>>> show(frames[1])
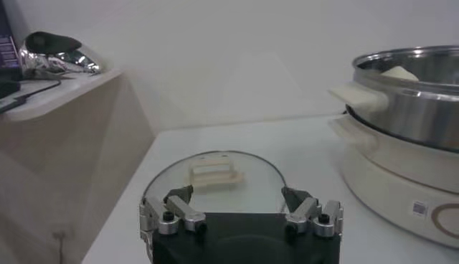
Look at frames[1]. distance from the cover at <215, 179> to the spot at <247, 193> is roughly 6.7 cm
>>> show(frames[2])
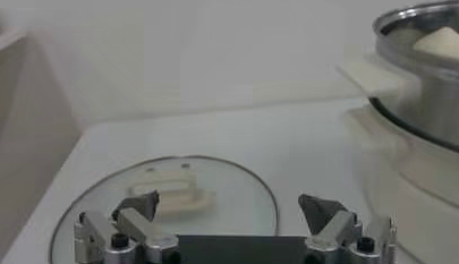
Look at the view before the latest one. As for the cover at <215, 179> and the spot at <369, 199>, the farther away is the cover at <215, 179>.
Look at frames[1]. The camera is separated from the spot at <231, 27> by 62.8 cm.
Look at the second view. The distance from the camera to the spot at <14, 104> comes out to 74.1 cm.
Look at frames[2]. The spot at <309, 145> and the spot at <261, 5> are 26.5 cm apart.
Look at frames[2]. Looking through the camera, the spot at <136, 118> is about 76.0 cm away.
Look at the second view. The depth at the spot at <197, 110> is 75.4 cm.
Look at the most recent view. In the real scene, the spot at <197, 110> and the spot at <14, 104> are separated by 37.5 cm, point to point.
